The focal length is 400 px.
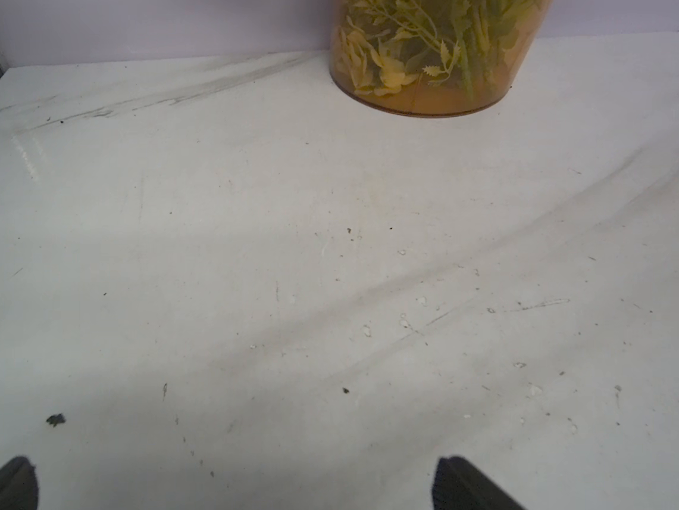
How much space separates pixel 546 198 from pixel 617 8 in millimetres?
292

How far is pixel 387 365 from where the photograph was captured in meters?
0.191

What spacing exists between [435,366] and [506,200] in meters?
0.121

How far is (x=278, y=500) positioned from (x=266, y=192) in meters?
0.165

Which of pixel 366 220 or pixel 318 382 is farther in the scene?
pixel 366 220

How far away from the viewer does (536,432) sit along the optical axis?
18.2 centimetres

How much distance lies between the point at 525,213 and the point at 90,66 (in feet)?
1.270

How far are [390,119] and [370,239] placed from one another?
0.120 meters

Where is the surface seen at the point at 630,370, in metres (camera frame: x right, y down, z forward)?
(0.119, 0.046, 0.206)

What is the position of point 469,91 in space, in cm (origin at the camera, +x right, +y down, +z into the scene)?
(8.8, -11.0, 31.9)

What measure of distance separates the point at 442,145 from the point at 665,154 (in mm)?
133

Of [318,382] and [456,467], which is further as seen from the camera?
[318,382]

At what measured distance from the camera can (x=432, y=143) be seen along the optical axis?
30.3 centimetres

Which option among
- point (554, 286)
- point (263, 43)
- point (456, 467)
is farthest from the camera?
point (263, 43)

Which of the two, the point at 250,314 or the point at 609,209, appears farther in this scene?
the point at 609,209

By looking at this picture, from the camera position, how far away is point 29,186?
0.776 feet

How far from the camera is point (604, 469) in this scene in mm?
178

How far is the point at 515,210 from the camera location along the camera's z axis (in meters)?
0.266

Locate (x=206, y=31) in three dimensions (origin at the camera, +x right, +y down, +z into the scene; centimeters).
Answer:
(-12.7, -20.0, 36.5)

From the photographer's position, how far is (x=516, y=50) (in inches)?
12.23

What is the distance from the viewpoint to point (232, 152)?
27.8 cm

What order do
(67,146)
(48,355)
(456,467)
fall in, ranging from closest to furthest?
(456,467) → (48,355) → (67,146)

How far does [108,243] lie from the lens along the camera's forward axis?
0.700 ft
